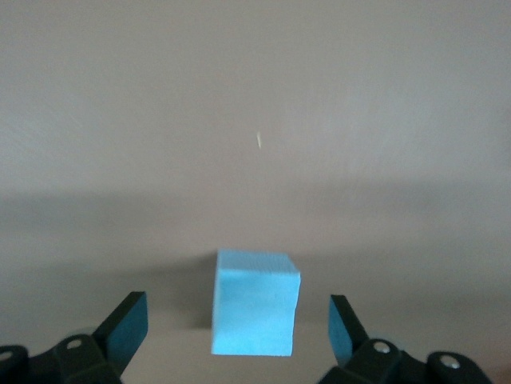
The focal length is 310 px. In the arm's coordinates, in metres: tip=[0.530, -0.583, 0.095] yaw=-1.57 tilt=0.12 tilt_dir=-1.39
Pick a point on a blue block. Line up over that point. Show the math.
Blue block: at (256, 305)
Where the gripper would land: (235, 291)
Offset right in the picture ≈ 0.013 m
Offset up in the picture ≈ -0.009 m
Picture right, in the arm's axes = (cos(yaw), sin(yaw)) = (cos(-1.57), sin(-1.57)) = (0.001, -1.000)
Picture up, in the arm's axes = (-sin(yaw), cos(yaw)) = (1.000, 0.001)
Move = offset right · picture right + offset up · picture up = 0.013 · (0.001, -1.000) + (-0.009) · (1.000, 0.001) = (-0.009, -0.013) m
Target = tip + move = (0.530, -0.583) + (-0.009, -0.013) = (0.521, -0.596) m
Length of the move = √((-0.009)² + (-0.013)²) = 0.016 m
Lined up to begin with (within 0.02 m)? 0.016 < 0.02, so yes
